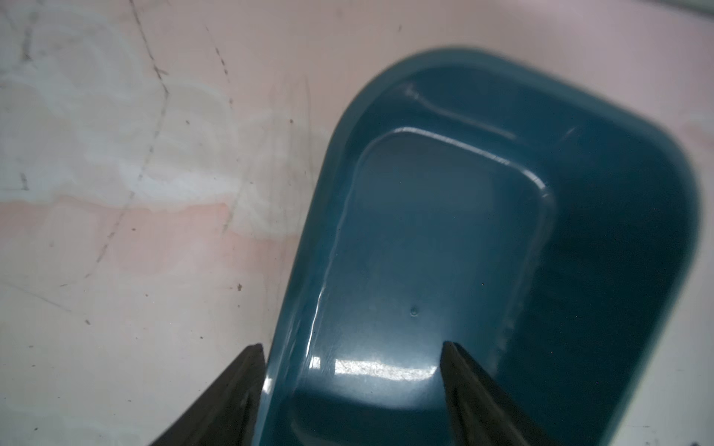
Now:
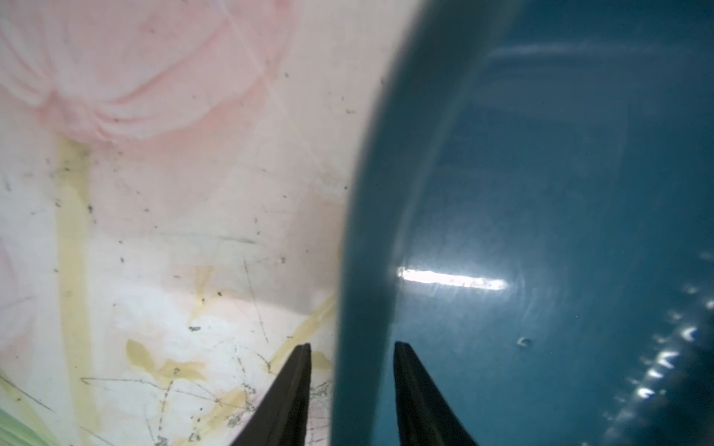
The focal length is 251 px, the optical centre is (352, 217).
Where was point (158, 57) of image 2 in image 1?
out of view
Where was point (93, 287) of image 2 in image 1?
out of view
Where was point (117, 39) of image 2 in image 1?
out of view
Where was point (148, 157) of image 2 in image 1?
out of view
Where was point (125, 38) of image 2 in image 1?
out of view
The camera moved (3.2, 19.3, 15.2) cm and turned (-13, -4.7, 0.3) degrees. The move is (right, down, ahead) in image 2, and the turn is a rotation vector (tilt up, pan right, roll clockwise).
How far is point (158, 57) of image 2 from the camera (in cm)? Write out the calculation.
Match in image 1: out of view, so can't triangulate
Estimated depth ≈ 7.6 cm
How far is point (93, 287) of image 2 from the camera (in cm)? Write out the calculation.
Match in image 1: out of view, so can't triangulate
Estimated depth ≈ 10.5 cm
